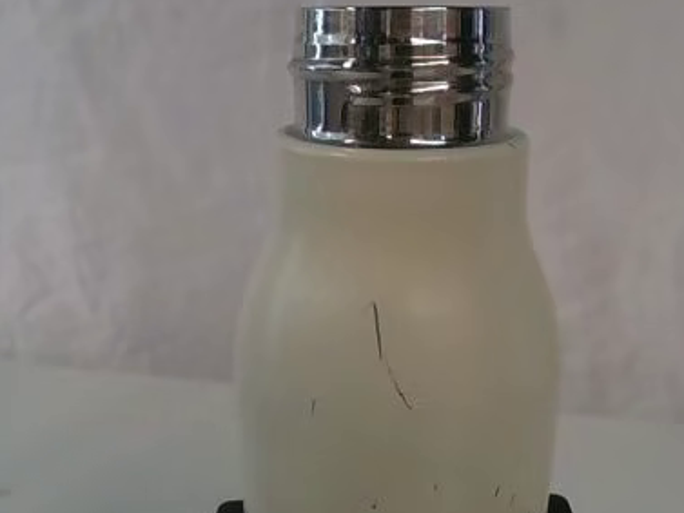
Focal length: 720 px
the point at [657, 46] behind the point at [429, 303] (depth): 14.2 in
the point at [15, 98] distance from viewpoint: 23.1 in
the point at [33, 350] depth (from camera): 25.3 in
